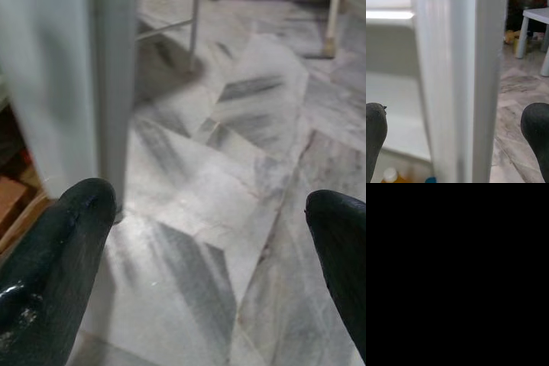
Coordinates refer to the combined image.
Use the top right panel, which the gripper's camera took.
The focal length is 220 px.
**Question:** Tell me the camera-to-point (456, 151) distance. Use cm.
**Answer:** 29.5 cm

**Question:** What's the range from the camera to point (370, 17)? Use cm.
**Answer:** 24.5 cm

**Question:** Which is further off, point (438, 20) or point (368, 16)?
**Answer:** Point (368, 16)

